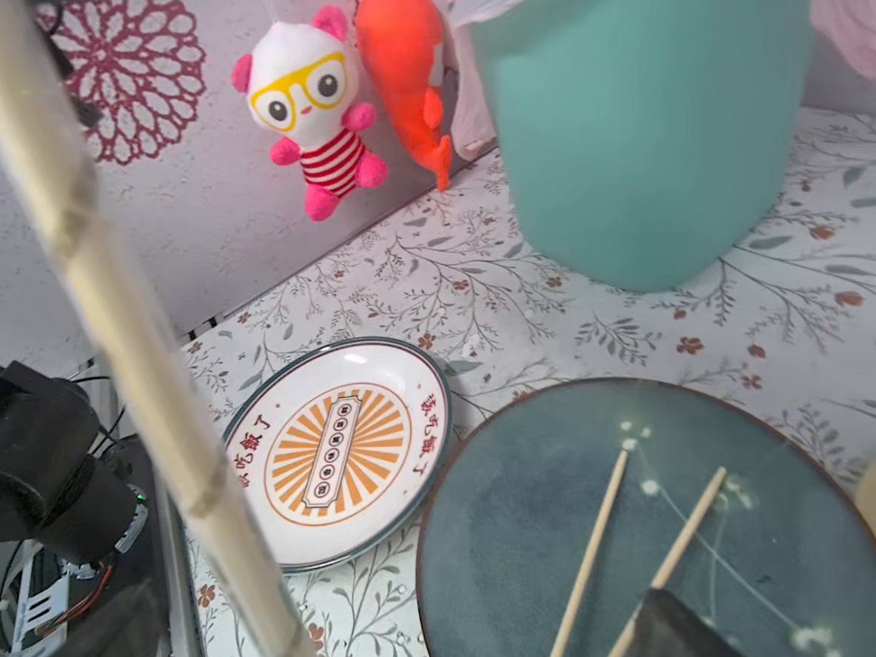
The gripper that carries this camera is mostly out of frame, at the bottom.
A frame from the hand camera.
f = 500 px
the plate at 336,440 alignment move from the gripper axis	left by 2.0in, down by 6.3in
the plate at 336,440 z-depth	15.8in
